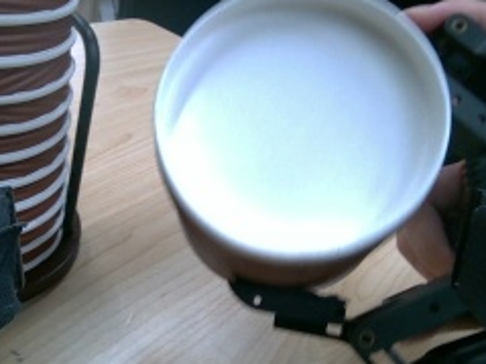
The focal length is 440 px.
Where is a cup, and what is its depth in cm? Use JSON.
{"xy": [304, 96], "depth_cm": 10.4}
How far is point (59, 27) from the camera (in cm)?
17.8
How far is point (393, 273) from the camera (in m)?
0.305
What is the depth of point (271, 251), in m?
0.093
